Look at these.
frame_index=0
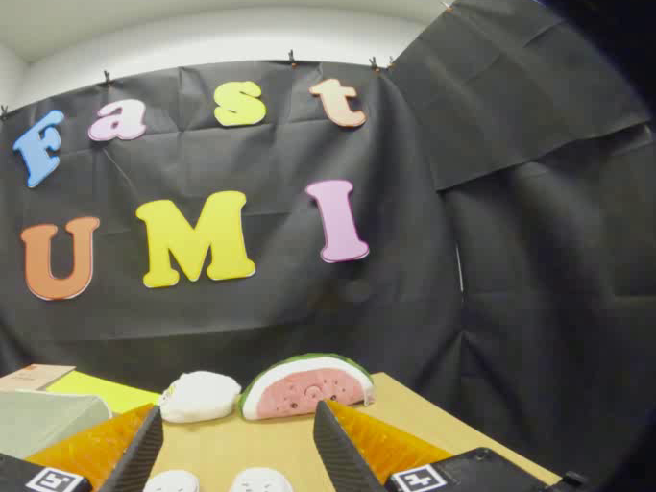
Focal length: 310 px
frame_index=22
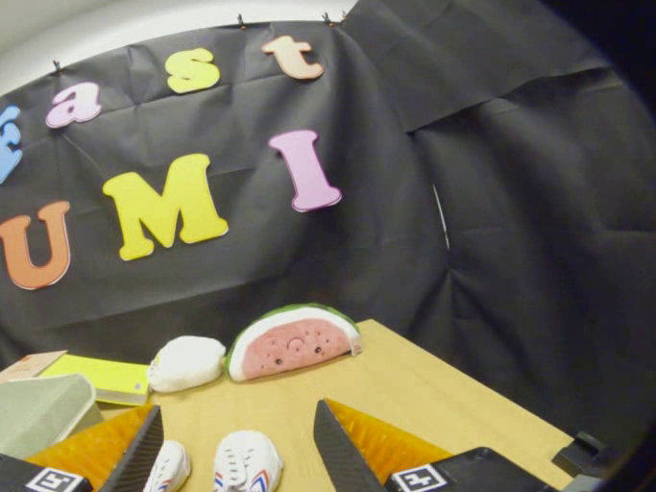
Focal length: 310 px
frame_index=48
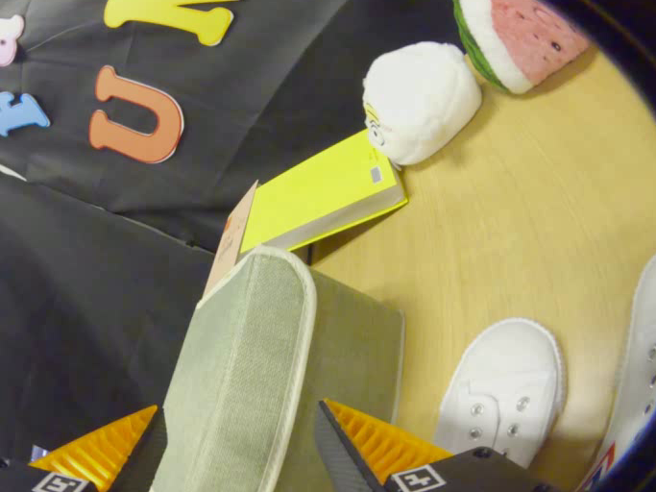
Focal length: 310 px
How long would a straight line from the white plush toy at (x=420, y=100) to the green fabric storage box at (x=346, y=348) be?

About 29.0 centimeters apart.

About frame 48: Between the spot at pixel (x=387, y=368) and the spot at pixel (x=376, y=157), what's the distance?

That's roughly 30.4 centimeters.

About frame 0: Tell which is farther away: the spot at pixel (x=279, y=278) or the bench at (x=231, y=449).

The spot at pixel (x=279, y=278) is further away.

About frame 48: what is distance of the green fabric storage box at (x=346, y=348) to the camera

21.0 centimeters or so.

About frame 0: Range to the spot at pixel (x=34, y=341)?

Maybe 60.5 centimeters.

